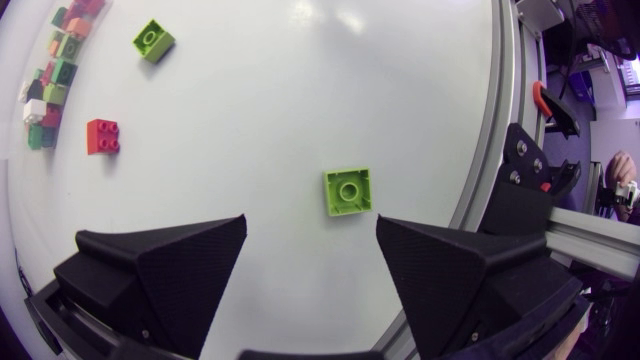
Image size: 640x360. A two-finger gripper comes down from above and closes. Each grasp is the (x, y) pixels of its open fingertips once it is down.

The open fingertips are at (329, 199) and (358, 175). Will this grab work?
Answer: No

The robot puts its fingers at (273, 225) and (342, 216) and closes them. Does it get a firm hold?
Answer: No

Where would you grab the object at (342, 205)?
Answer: [[309, 193], [378, 183]]

